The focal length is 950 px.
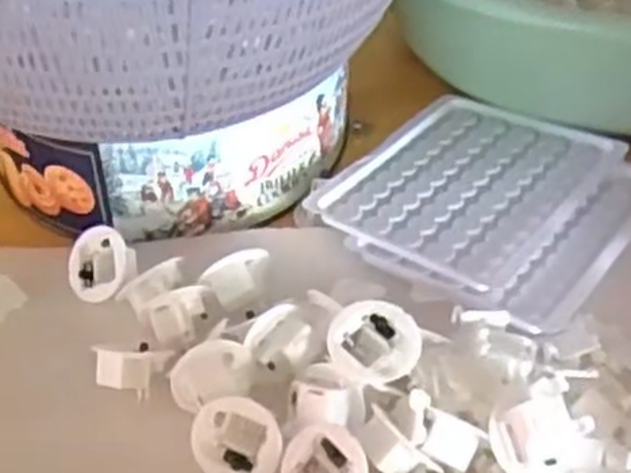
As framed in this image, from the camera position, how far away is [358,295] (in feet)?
1.334

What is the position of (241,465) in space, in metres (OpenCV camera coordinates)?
(-0.027, 0.082, 0.343)

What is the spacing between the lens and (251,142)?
0.420m

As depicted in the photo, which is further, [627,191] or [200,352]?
[627,191]

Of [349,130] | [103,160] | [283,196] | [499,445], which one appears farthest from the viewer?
[349,130]

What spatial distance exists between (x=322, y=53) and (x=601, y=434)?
0.173 meters

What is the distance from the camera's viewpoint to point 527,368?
0.367 meters

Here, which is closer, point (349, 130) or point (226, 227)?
point (226, 227)

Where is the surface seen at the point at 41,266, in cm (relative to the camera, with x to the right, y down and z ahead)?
(-12.2, 1.4, 41.5)

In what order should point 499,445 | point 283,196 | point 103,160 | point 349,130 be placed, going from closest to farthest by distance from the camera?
point 499,445 → point 103,160 → point 283,196 → point 349,130

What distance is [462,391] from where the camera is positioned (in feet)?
1.133

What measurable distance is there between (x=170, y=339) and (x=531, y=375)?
5.44 inches

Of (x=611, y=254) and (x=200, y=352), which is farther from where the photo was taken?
(x=611, y=254)

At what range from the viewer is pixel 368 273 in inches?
16.33

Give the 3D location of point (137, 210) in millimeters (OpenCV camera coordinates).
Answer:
(-81, -12, 426)

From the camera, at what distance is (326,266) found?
0.418 metres

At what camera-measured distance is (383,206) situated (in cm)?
43.2

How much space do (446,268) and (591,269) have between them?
5.9 centimetres

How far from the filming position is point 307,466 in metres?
0.336

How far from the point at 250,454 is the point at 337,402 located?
3.7 centimetres

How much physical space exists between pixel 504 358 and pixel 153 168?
6.55 inches

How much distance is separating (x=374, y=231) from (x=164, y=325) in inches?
4.02

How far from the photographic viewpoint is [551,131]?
0.480m
